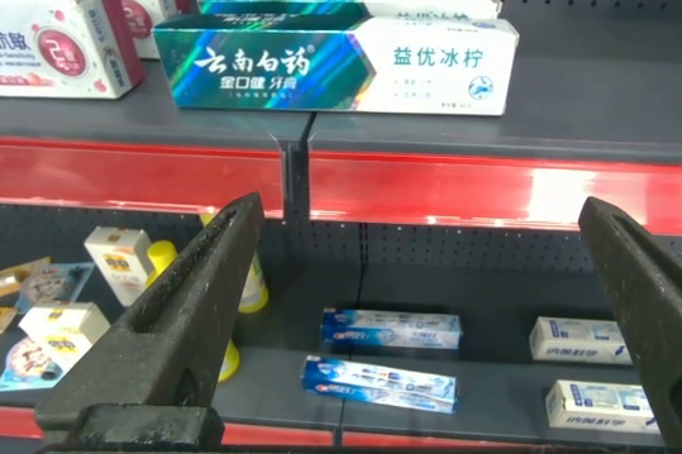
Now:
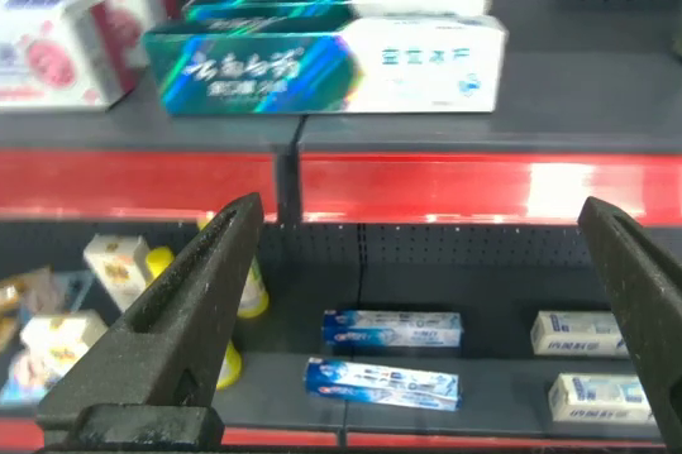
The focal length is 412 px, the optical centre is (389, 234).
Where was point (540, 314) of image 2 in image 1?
[540, 319]
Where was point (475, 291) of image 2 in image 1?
[474, 294]
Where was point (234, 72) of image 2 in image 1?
[245, 68]
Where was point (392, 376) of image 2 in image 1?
[390, 376]
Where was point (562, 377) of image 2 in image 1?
[560, 383]
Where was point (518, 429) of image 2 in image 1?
[514, 433]
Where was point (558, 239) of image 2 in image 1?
[560, 245]
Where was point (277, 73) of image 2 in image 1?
[288, 70]
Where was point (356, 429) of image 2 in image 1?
[351, 428]
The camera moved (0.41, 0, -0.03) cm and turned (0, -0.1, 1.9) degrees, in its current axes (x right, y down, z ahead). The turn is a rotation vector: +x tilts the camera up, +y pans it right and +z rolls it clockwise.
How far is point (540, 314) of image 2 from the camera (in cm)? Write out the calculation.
In image 1: (540, 319)
Lens distortion: small
With the camera's turn undone = (540, 319) rotated by (0, 0.1, -1.9) degrees = (544, 314)
Parallax in x = 544 − 540 = 4 px, too small to triangulate
Depth ≈ 58.4 cm
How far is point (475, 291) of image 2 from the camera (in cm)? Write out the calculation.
In image 1: (474, 294)
Lens distortion: small
With the camera's turn undone = (474, 294) rotated by (0, 0.1, -1.9) degrees = (477, 291)
Parallax in x = 477 − 475 = 2 px, too small to triangulate
Depth ≈ 68.4 cm
